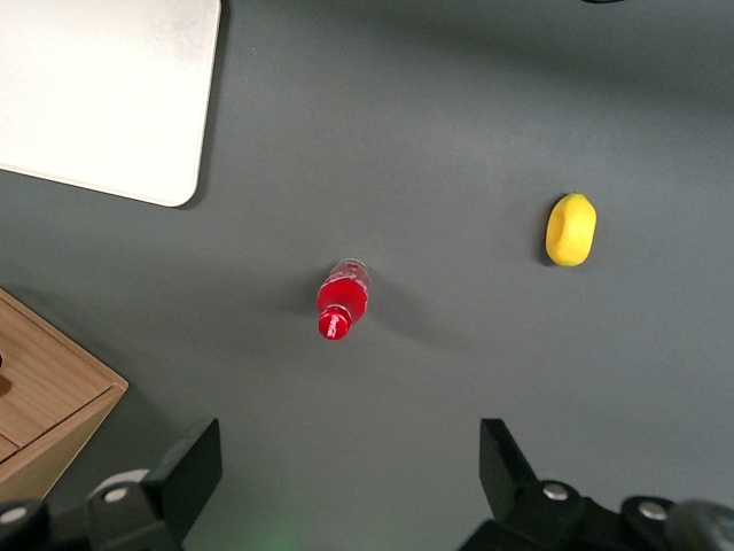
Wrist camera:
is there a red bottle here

yes

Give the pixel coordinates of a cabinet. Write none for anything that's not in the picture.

(53, 389)

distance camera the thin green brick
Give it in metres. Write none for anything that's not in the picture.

none

